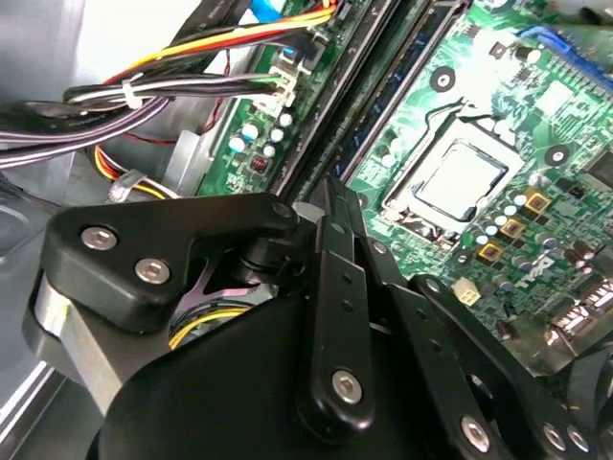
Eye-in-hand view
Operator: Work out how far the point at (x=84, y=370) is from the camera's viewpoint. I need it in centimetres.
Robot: Around 7.2 cm.
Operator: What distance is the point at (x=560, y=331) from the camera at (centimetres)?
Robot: Around 24.8 cm.
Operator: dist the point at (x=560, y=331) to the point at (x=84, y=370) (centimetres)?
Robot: Around 27.8 cm.
